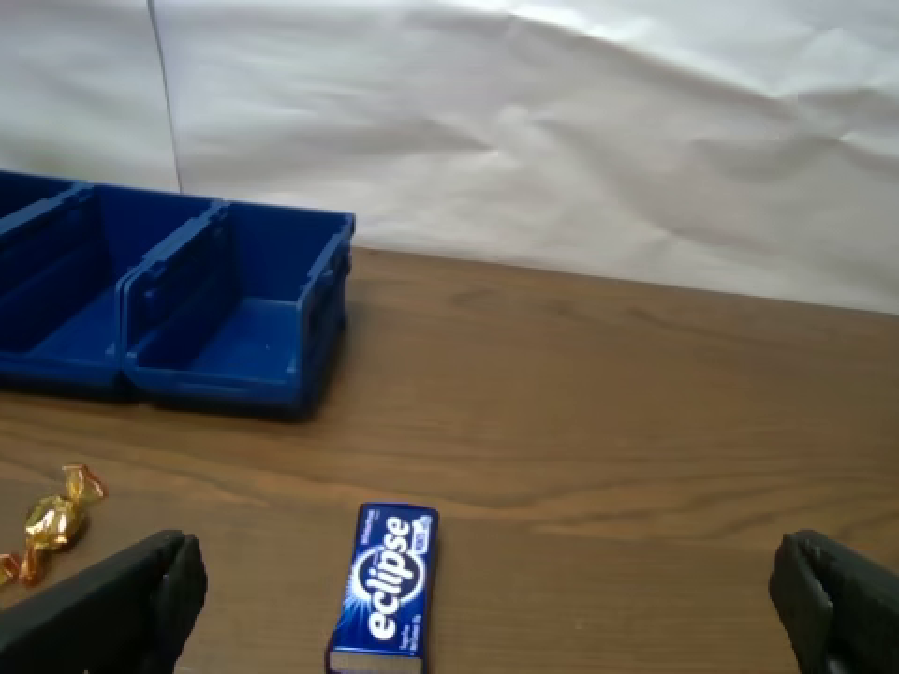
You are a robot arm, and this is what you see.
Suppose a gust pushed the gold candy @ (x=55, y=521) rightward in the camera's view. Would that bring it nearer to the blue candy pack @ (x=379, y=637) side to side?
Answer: yes
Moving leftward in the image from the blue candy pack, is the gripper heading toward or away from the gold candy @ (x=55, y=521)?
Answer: toward
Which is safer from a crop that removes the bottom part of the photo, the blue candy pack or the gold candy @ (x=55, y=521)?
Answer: the gold candy
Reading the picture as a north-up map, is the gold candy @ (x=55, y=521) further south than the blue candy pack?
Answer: no
